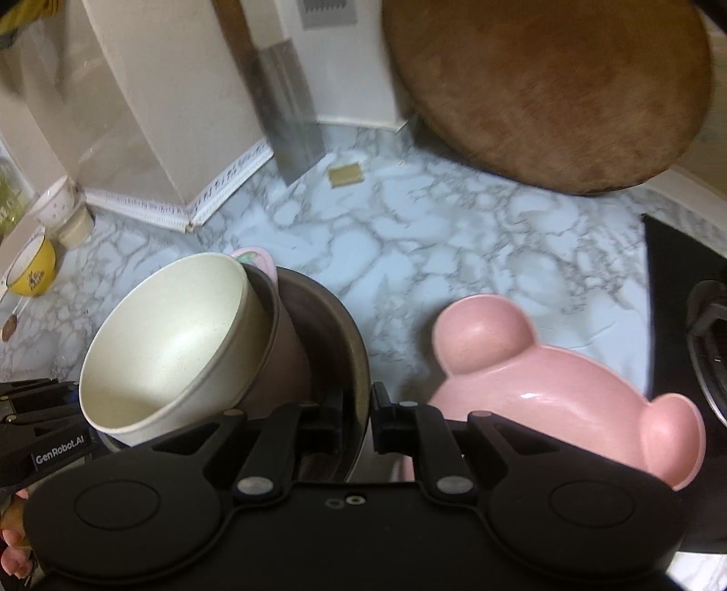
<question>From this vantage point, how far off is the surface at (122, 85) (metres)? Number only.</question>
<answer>0.196</answer>
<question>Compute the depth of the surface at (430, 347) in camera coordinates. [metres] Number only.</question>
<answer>0.277</answer>
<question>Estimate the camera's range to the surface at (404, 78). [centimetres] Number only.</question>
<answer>31.3</answer>
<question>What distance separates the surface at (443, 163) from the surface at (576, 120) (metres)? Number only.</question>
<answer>0.193</answer>
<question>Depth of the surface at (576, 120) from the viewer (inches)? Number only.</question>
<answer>10.4</answer>
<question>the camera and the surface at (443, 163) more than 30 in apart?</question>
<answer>No.</answer>
